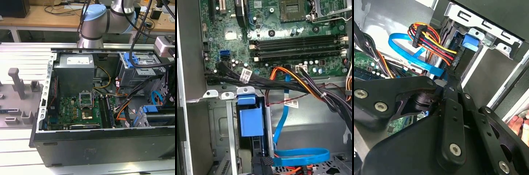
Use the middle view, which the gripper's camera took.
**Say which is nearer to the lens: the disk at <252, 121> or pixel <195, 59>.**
The disk at <252, 121>

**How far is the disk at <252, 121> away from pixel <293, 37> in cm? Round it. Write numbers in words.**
Twenty centimetres

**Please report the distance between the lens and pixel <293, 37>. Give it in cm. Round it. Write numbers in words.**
Thirty-one centimetres

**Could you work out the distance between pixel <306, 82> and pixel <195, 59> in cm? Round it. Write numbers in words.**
Sixteen centimetres

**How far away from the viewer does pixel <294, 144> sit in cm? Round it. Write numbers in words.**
Thirty-three centimetres

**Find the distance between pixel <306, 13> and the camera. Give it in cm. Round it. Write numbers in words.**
Thirty-two centimetres

